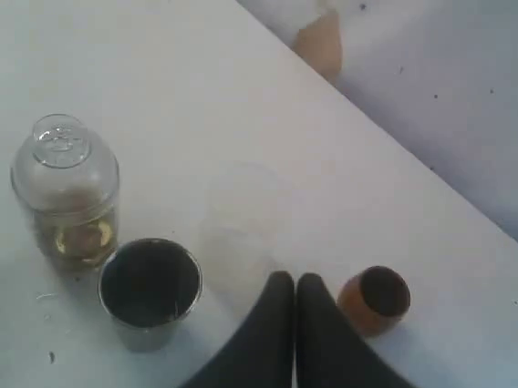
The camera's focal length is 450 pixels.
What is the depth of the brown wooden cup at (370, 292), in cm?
50.9
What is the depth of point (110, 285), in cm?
41.6
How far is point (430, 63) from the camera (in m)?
0.701
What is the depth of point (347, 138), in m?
0.761
